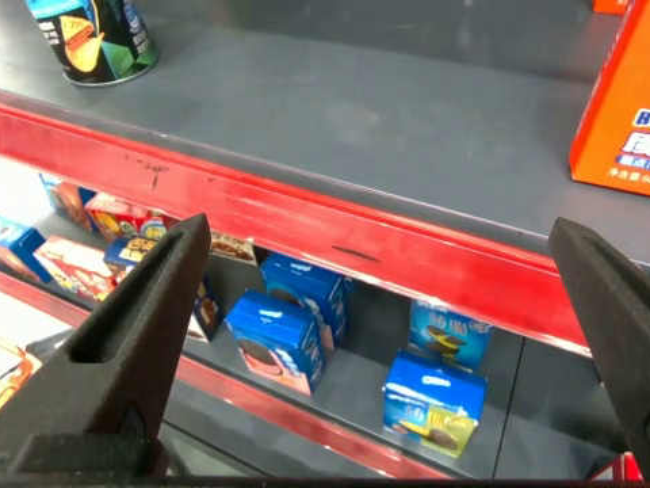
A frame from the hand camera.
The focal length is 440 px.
Prompt: What's the straight distance from the green can at (96, 38) over to the point at (424, 216), in centimeters? A rough figure will do.
Response: 25 cm

Prompt: Camera-to-point at (290, 67) range, in centimeters? A rough figure will do.
Response: 32 cm

Prompt: the depth at the green can at (96, 38), in centimeters? A rough figure will do.
Response: 30 cm

Prompt: Camera-wise, the point at (290, 332) or the point at (646, 248), which is closer?
Response: The point at (646, 248)

Prompt: What depth does the camera see the point at (114, 214) at, in centimeters? A rough figure will do.
Response: 72 cm

